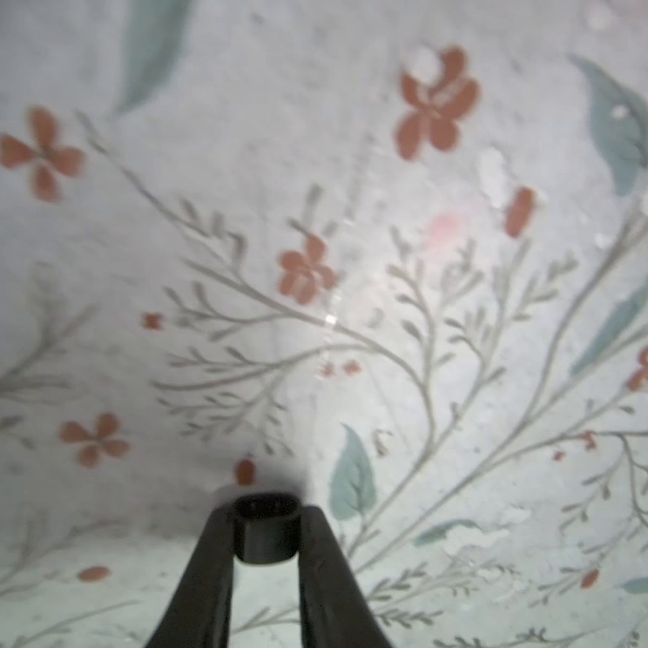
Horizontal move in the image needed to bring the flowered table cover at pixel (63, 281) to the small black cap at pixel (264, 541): right.
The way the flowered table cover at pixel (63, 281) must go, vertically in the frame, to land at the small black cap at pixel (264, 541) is down.
